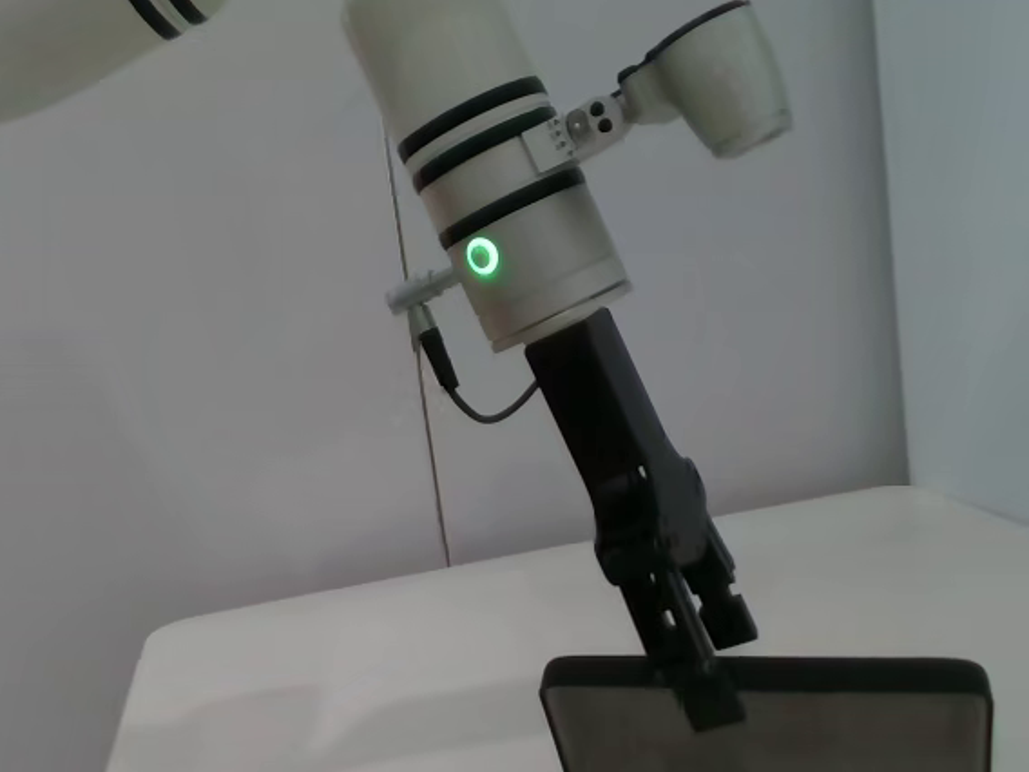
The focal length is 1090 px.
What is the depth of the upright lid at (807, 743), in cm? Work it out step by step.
Real size ≈ 16.0 cm
Endpoints: (554, 741), (989, 745)
Apparent size = √((989 - 554)² + (745 - 741)²) = 435 px
Distance from the camera = focal length · real size / apparent size = 1090 · 16.0 / 435 = 40.1 cm
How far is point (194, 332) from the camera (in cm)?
75.0
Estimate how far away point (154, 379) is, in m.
0.752
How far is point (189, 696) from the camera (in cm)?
63.2
